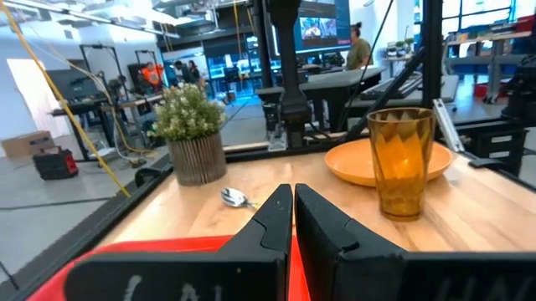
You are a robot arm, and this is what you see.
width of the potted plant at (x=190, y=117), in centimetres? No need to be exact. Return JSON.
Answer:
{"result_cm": 14}
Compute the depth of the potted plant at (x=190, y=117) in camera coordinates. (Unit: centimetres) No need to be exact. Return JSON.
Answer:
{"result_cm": 60}
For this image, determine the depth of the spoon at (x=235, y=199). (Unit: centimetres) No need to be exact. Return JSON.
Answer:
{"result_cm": 53}
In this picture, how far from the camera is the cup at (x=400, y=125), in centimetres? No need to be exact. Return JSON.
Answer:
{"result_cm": 36}
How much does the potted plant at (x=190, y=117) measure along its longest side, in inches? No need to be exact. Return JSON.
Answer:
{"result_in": 10}
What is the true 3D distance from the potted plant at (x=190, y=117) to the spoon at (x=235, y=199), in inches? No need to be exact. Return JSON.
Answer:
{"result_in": 8}
